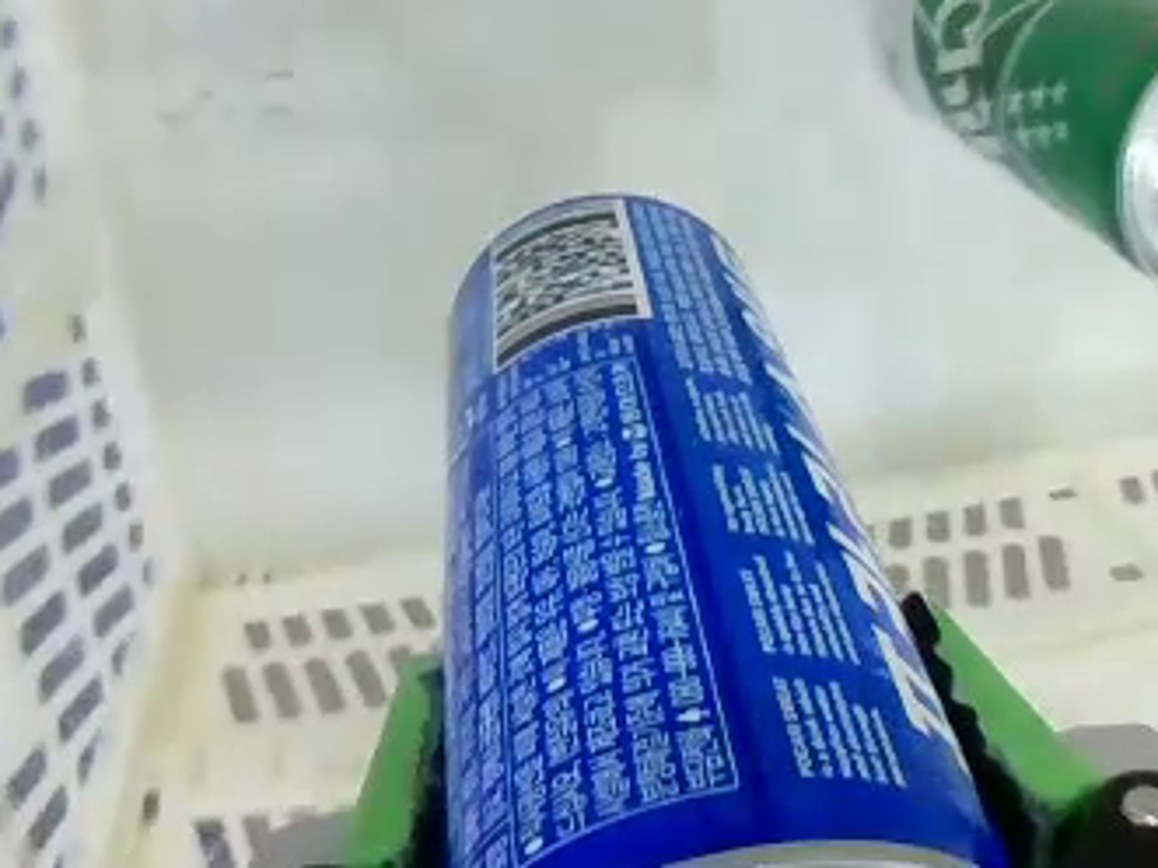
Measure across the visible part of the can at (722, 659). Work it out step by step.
Real size: about 4.6 cm
Endpoints: (447, 674), (915, 650)
Apparent size = sqrt((915 - 447)^2 + (674 - 650)^2) = 469 px
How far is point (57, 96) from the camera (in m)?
0.285
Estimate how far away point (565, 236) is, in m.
0.180
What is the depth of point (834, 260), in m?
0.345
